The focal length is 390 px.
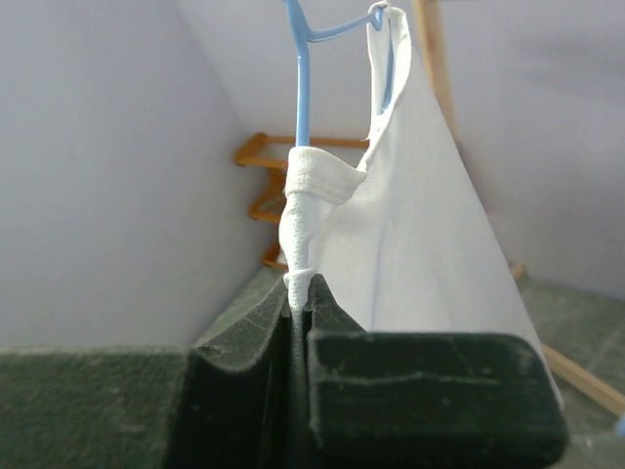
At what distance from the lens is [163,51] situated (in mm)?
762

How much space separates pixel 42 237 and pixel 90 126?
0.216 meters

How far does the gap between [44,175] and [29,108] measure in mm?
109

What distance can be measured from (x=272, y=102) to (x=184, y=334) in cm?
58.7

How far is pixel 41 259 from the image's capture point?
0.679 metres

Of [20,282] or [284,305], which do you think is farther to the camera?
[20,282]

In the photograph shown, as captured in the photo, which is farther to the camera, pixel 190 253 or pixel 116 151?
pixel 190 253

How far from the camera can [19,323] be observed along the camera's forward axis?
0.674 m

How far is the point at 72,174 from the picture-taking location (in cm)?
68.7

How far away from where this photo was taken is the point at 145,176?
30.98 inches

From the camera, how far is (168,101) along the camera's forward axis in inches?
31.06

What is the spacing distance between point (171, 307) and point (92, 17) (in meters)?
0.598

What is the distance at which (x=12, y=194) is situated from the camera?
626 mm

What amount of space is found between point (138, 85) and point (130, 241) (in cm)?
31.2

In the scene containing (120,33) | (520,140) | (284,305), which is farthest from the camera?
(120,33)

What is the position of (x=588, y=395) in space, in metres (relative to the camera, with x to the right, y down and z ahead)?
(0.400, 0.243, 0.565)

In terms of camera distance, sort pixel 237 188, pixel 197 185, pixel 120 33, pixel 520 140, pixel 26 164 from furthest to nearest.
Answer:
pixel 237 188 → pixel 197 185 → pixel 120 33 → pixel 26 164 → pixel 520 140

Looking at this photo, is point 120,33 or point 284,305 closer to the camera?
point 284,305

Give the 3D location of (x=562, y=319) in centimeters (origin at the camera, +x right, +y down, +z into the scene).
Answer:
(42.3, 15.3, 66.1)

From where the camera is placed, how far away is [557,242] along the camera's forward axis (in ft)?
2.149

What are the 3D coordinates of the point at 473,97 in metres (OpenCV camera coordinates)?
(0.227, -0.199, 0.565)

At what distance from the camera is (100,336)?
78.4cm

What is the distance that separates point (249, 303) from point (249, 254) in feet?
0.453
